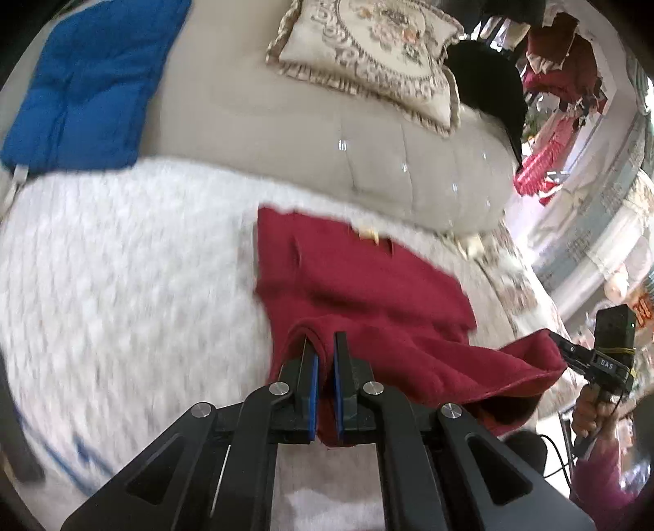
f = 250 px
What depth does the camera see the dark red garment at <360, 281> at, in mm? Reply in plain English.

I'd say 346 millimeters.

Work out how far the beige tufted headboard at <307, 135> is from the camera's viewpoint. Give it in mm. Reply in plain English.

The depth is 464 millimeters.

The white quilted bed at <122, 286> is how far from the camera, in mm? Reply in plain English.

The white quilted bed at <122, 286> sits about 219 millimeters away.

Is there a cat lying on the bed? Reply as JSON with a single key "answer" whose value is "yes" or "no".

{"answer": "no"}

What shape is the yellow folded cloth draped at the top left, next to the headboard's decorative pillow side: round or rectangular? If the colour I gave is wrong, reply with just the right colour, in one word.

Blue

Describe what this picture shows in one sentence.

A black gripper reaches over a bed towards a piece of clothing, while a person at the right holds another black gripping device, with a tufted headboard and hanging clothes beyond.

